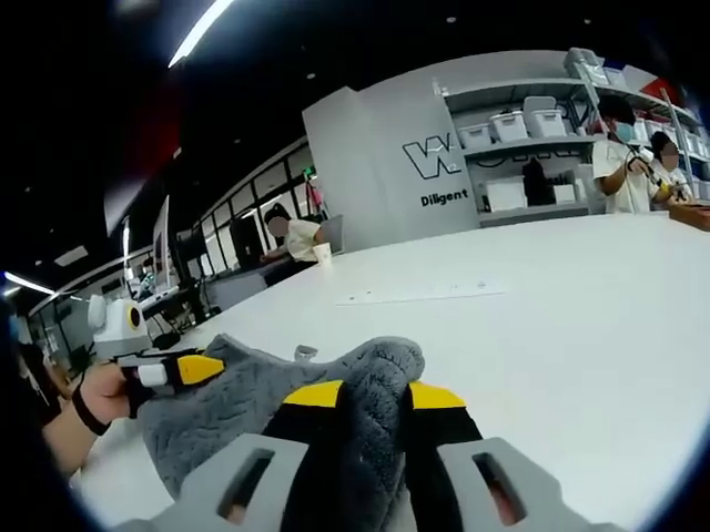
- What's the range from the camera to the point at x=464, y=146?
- Maybe 1702 mm.
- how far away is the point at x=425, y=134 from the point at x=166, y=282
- The distance is about 2623 mm.
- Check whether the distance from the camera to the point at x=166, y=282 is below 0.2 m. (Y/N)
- N
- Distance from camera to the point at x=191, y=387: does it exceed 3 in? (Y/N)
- Y
